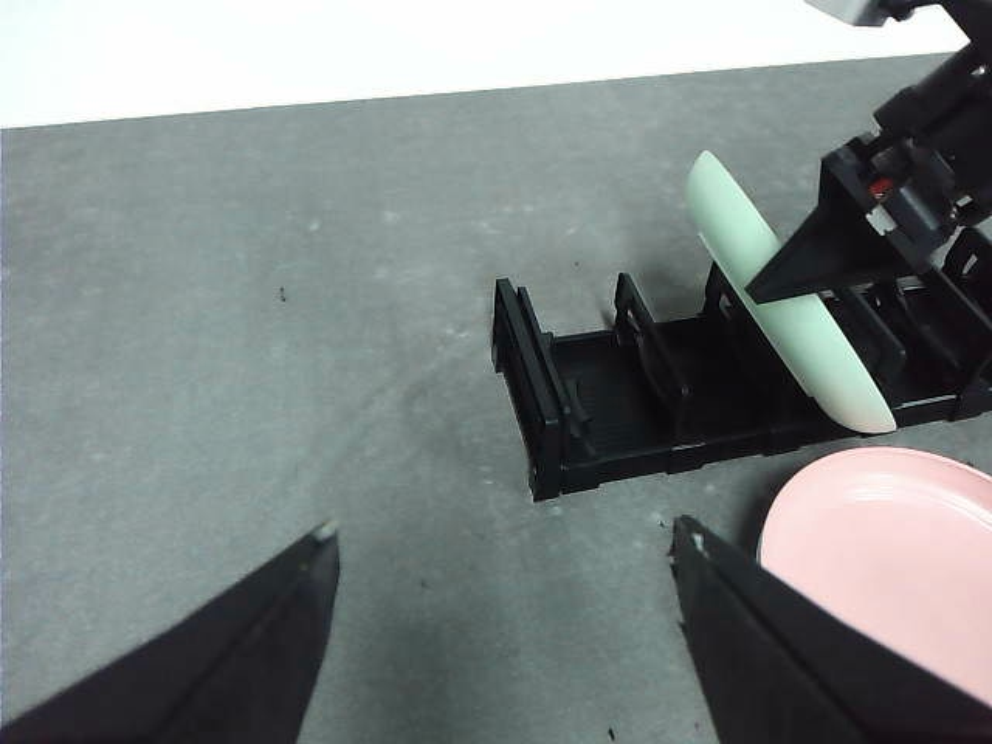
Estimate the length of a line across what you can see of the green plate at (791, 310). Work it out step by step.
Real size ≈ 17.2 cm
Edges: (690, 170), (872, 432)
Size in pixels = sqrt((872 - 690)^2 + (432 - 170)^2) = 319 px
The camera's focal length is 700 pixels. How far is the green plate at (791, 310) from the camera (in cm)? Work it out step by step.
Distance from the camera = focal length * real size / size in pixels = 700 * 17.2 / 319 = 37.7 cm
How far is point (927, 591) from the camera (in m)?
0.40
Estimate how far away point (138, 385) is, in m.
0.48
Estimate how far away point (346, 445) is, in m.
0.45
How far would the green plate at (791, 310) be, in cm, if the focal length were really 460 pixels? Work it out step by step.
Distance from the camera = focal length * real size / size in pixels = 460 * 17.2 / 319 = 24.8 cm
